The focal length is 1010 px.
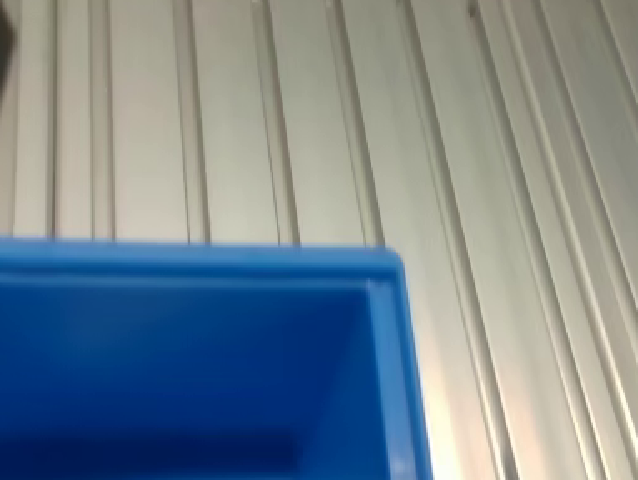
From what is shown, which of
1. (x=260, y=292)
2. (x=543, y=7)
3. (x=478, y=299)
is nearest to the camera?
(x=260, y=292)

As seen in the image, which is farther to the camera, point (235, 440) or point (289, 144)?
point (289, 144)

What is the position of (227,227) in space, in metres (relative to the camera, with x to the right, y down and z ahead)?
(-0.040, -0.006, 0.449)

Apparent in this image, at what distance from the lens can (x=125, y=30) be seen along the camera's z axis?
0.491 m

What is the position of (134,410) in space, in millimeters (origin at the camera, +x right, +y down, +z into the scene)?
(-65, 60, 367)

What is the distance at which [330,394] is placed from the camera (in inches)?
13.78

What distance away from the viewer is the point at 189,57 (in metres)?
0.494

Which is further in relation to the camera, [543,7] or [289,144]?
[543,7]

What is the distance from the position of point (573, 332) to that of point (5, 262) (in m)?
0.272

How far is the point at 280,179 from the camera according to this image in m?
0.470

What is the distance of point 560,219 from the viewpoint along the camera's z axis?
19.42 inches

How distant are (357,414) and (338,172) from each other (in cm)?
18.4

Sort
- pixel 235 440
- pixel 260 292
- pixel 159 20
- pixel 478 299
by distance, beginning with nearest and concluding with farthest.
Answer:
pixel 260 292 < pixel 235 440 < pixel 478 299 < pixel 159 20

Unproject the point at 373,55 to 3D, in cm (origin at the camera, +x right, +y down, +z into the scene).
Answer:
(2.8, -9.5, 52.0)

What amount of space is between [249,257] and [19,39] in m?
0.233

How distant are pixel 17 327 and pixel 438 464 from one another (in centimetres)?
18.8

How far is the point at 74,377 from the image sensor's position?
13.33 inches

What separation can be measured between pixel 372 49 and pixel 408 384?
267 mm

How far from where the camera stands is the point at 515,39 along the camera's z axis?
0.550 meters

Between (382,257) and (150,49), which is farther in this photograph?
(150,49)

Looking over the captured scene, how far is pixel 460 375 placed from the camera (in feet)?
1.436

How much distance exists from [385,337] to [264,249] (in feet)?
0.146

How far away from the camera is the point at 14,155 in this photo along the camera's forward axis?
1.459 ft
